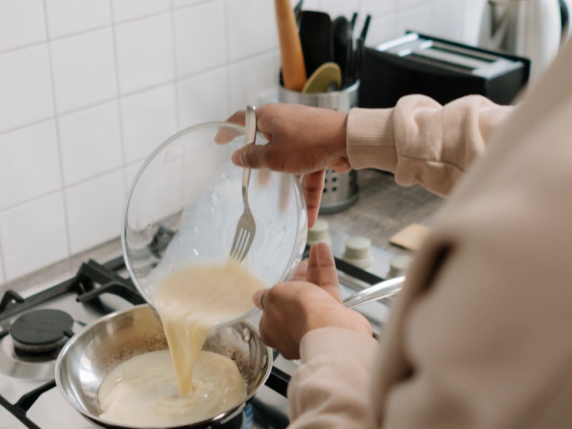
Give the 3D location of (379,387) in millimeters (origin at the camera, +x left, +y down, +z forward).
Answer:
(-51, 95, 479)

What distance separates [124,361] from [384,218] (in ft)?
2.00

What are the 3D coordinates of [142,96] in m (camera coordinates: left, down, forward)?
(0.23, -0.19, 1.40)

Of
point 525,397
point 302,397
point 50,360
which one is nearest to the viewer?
point 525,397

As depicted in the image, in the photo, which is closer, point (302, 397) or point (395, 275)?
point (302, 397)

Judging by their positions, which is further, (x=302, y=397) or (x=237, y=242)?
(x=237, y=242)

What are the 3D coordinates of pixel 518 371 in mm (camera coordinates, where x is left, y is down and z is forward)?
(-108, 73, 410)

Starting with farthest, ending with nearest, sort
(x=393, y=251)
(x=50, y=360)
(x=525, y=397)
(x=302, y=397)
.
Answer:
(x=393, y=251)
(x=50, y=360)
(x=302, y=397)
(x=525, y=397)

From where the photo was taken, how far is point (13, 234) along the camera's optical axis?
1.31 metres

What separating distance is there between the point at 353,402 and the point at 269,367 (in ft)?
1.41

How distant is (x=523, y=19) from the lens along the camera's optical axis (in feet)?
5.88

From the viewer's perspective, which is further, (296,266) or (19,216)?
(19,216)

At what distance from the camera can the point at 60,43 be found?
1.26 m

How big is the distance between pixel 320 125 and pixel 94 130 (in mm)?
479

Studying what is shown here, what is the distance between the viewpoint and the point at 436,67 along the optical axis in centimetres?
160

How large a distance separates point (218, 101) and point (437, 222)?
113 centimetres

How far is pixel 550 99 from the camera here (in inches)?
16.8

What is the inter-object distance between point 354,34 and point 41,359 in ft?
3.04

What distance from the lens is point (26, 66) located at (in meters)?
1.23

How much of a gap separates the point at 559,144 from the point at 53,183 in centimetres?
104

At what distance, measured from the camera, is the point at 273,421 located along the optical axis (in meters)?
1.04

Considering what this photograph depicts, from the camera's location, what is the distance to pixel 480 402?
0.42 metres

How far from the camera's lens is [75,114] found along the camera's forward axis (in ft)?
4.32
